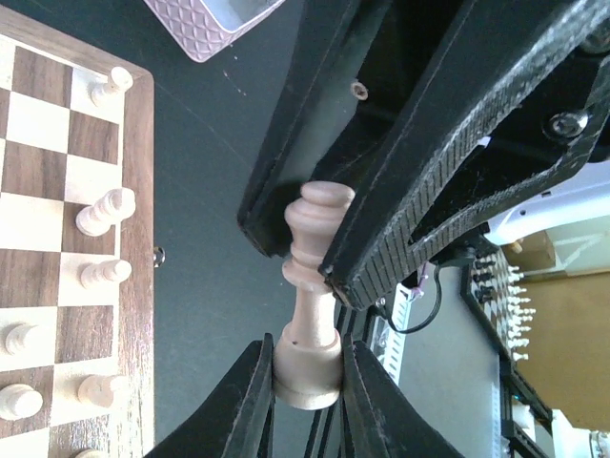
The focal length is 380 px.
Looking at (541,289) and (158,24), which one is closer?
(158,24)

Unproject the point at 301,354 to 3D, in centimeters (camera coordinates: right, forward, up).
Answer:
(-0.1, 7.8, -2.6)

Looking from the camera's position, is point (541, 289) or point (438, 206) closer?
point (438, 206)

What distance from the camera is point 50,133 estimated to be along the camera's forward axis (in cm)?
22.3

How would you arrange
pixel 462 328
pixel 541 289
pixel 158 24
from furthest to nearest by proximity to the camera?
1. pixel 541 289
2. pixel 462 328
3. pixel 158 24

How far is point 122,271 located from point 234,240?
0.480ft

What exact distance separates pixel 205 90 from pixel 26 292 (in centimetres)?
23.5

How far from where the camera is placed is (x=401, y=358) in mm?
500

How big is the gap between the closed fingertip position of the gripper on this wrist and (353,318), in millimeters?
358

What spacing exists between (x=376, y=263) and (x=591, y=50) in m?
0.063

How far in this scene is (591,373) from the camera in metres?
2.076

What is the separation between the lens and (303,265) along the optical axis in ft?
0.252

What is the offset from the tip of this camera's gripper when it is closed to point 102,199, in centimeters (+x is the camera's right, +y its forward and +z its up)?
(-10.9, 10.2, 5.0)

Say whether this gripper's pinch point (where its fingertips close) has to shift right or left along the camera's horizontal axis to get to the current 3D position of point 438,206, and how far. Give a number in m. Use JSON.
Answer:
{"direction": "right", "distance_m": 0.027}

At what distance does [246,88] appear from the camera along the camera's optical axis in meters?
0.397

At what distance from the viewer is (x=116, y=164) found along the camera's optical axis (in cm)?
24.9

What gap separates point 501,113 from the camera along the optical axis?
60mm

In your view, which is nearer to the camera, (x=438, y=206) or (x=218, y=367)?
(x=438, y=206)

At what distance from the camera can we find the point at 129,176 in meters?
0.254

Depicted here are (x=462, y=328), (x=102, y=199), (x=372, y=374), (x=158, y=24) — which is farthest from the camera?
(x=462, y=328)

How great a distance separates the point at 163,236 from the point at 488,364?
0.704 m

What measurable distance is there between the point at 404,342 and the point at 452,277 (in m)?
0.238

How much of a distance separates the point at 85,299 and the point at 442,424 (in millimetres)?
523

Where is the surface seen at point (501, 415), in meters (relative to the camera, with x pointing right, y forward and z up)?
(0.384, 0.728, -0.362)

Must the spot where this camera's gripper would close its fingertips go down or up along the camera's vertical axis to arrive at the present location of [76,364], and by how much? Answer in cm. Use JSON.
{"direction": "down", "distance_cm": 4.1}

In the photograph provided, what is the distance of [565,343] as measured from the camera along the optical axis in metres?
2.242

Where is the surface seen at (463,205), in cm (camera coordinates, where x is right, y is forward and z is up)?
(3.4, 8.0, 0.5)
